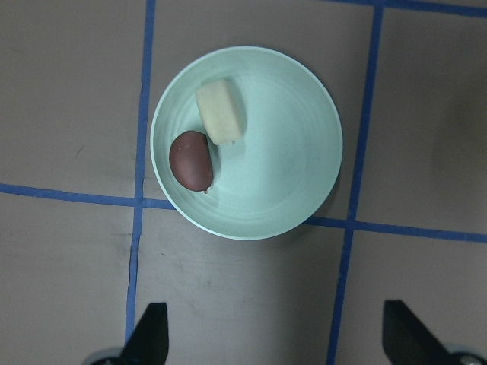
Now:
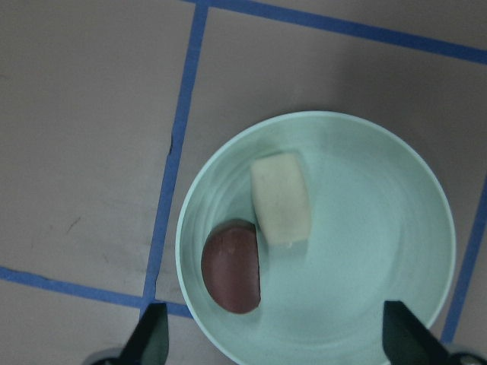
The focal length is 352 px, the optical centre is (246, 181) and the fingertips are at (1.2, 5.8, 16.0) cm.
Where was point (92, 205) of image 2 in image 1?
[91, 136]
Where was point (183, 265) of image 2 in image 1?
[158, 165]
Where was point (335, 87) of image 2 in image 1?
[249, 29]
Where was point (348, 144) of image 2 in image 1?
[262, 70]
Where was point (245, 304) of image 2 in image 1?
[202, 182]
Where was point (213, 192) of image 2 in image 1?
[174, 115]
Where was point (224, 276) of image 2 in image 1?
[184, 164]
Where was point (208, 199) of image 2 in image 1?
[171, 120]
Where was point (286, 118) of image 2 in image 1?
[215, 54]
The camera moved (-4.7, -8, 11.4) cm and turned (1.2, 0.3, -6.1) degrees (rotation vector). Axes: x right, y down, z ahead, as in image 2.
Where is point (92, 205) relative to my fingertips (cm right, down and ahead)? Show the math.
Same point in image 1: (91, 136)
Lens distortion: small
Corrected for the turn = (91, 136) rotated by (-1.2, -0.3, 6.1) degrees = (95, 127)
Shift in y = 127 − 205 = -78 px
Pixels from centre = 127 − 181 = -54 px
Depth = (focal length × move down − pixels from centre × move ahead) ÷ shift = (352 × (-8) − (-54) × 11.4) ÷ (-78) = (-2816 − (-615.6)) ÷ (-78) = -2200.4 ÷ (-78) = 28.2 cm
Right of the camera = (x − centre x) × depth ÷ focal length = (92 − 246) × 28.2 ÷ 352 = -12.3 cm
Down from the camera = (y − centre y) × depth ÷ focal length = (205 − 181) × 28.2 ÷ 352 = 1.9 cm
From the fingertips = (right, down, depth) − fingertips = (-12.3, 1.9, 28.2) − (1.2, 5.8, 16.0) = (-13.5, -3.9, 12.2) cm
Is that point where the fingertips would close? no
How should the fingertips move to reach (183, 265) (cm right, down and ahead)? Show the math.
Same point in image 1: (158, 165)
Lens distortion: small
Corrected for the turn = (158, 165) rotated by (-1.2, -0.3, 6.1) degrees = (158, 163)
Shift in y = 163 − 265 = -102 px
Pixels from centre = 163 − 181 = -18 px
Depth = (focal length × move down − pixels from centre × move ahead) ÷ shift = (352 × (-8) − (-18) × 11.4) ÷ (-102) = (-2816 − (-205.2)) ÷ (-102) = -2610.8 ÷ (-102) = 25.6 cm
Right of the camera = (x − centre x) × depth ÷ focal length = (183 − 246) × 25.6 ÷ 352 = -4.6 cm
Down from the camera = (y − centre y) × depth ÷ focal length = (265 − 181) × 25.6 ÷ 352 = 6.1 cm
From the fingertips = (right, down, depth) − fingertips = (-4.6, 6.1, 25.6) − (1.2, 5.8, 16.0) = (-5.8, 0.3, 9.6) cm
Is that point where the fingertips would close? no
